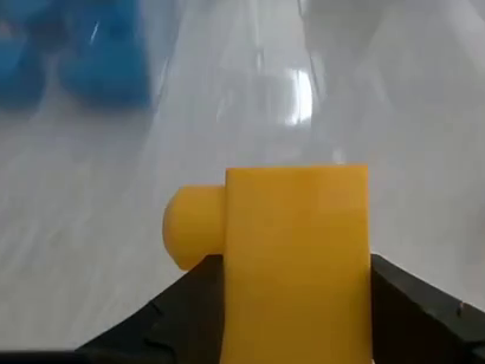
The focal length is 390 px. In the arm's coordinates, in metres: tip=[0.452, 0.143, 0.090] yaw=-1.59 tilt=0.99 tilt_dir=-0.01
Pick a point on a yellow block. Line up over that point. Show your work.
Yellow block: pixel (297, 284)
Where the gripper would land: (290, 276)
Error right in the image ≈ 0.001 m
Error up in the image ≈ -0.007 m
Image right, in the arm's axes = (cos(yaw), sin(yaw)) = (cos(-1.59), sin(-1.59)) = (-0.019, -1.000)
Image up, in the arm's axes = (-sin(yaw), cos(yaw)) = (1.000, -0.019)
Move = error right × image right + error up × image up = 0.001 × (-0.019, -1.000) + (-0.007) × (1.000, -0.019) = (-0.007, -0.001) m
New position = tip + move = (0.452, 0.143) + (-0.007, -0.001) = (0.445, 0.142) m
Distance to move = √((-0.007)² + (-0.001)²) = 0.007 m
Lined up before the move (within 0.02 m)? 0.007 < 0.02, so yes
